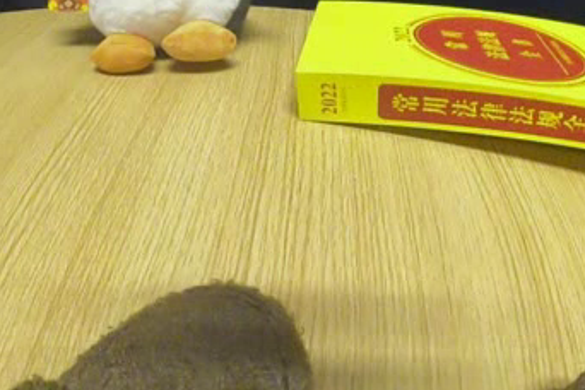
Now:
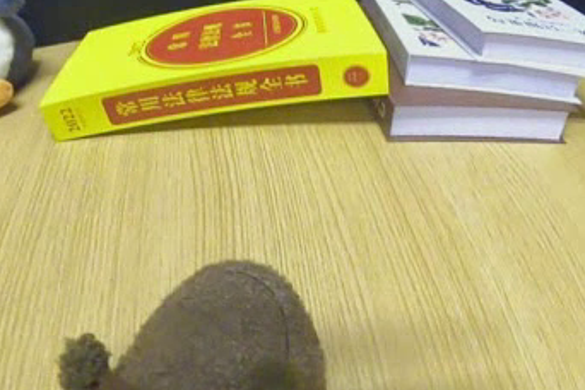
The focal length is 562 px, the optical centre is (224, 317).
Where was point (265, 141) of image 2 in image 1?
[549, 183]
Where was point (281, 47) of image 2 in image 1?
[583, 83]
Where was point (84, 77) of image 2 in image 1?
[342, 52]
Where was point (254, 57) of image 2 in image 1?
[558, 87]
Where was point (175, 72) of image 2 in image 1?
[471, 78]
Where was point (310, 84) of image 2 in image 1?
out of view
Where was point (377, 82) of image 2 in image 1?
out of view
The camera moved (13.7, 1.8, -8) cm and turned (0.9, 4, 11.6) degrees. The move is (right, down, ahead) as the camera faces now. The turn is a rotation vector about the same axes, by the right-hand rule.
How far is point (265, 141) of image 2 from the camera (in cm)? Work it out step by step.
In image 1: (549, 183)
Lens distortion: too large to triangulate
Depth by eye ≈ 41.0 cm
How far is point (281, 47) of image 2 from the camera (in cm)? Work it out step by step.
In image 1: (583, 83)
Lens distortion: too large to triangulate
Depth by eye ≈ 39.1 cm
